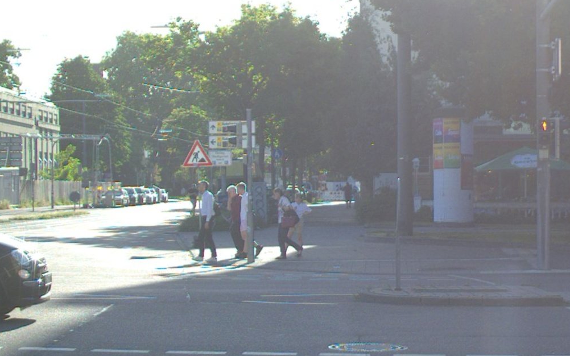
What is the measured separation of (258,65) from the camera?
7867 cm

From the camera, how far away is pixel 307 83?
75948mm

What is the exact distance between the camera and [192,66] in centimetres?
7915

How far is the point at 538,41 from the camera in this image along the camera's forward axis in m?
48.6

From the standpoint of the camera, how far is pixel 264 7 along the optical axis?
78610 millimetres

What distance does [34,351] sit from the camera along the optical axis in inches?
717

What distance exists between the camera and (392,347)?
19.0 metres

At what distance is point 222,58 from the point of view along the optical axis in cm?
7611

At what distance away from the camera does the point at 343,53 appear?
79.0 m
